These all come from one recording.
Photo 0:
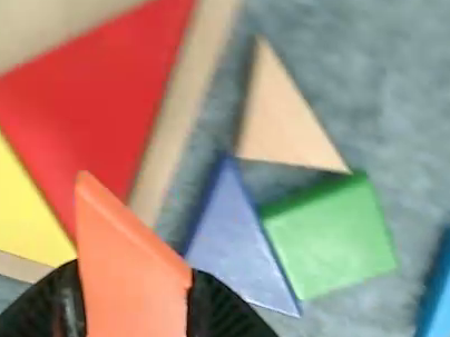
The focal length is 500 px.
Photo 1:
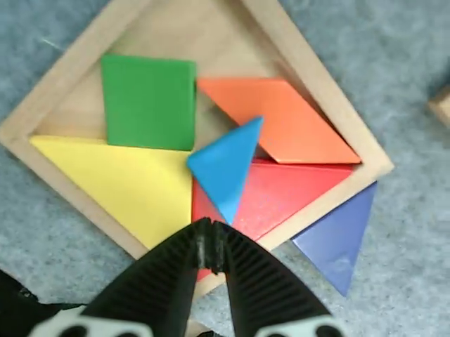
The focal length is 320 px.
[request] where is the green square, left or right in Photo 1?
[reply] left
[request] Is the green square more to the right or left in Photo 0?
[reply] right
